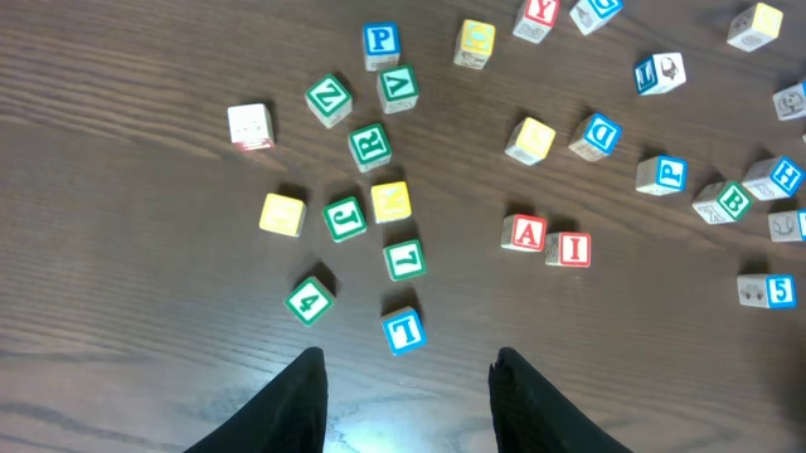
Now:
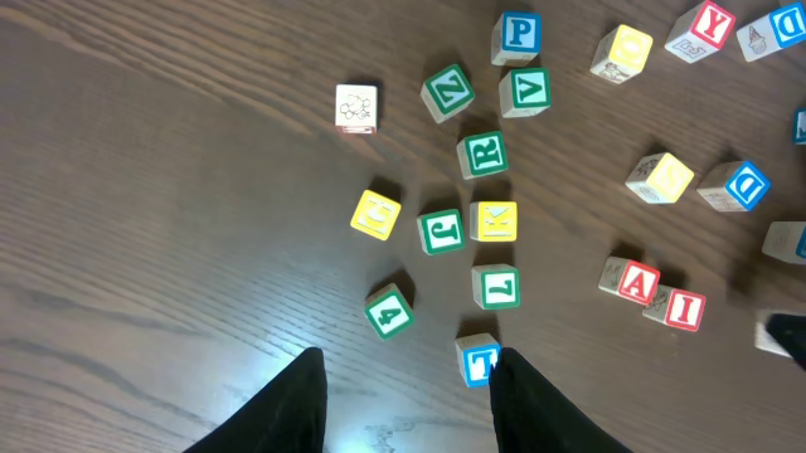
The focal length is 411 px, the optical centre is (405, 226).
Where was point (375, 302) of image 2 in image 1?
[294, 293]
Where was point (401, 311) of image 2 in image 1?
[319, 296]
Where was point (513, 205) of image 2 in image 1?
[402, 184]
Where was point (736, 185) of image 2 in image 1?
[592, 135]
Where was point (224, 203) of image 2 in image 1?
[144, 231]
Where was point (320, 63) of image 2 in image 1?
[214, 94]
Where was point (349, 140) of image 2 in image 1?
[252, 156]
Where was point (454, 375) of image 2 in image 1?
[385, 352]
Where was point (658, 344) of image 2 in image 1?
[565, 287]
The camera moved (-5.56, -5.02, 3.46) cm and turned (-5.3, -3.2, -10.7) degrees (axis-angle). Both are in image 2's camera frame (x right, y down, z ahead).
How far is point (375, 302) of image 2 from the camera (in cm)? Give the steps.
In image 1: (294, 293)
Lens distortion: small
Without the rotation = (294, 293) rotated by (5.3, 3.2, 10.7) degrees = (312, 235)
Shift in y = 235 - 302 = -67 px
Pixels from centre = 235 - 226 = 9 px
Depth = (focal length × move down - pixels from centre × move ahead) / shift = (411 × (-5.02) - 9 × 3.46) / (-67) = (-2063.22 - 31.14) / (-67) = -2094.36 / (-67) = 31.3 cm
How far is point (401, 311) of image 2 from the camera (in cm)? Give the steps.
In image 1: (319, 296)
Lens distortion: small
Without the rotation = (319, 296) rotated by (5.3, 3.2, 10.7) degrees = (336, 242)
Shift in y = 242 - 311 = -69 px
Pixels from centre = 242 - 226 = 16 px
Depth = (focal length × move down - pixels from centre × move ahead) / shift = (411 × (-5.02) - 16 × 3.46) / (-69) = (-2063.22 - 55.36) / (-69) = -2118.58 / (-69) = 30.7 cm
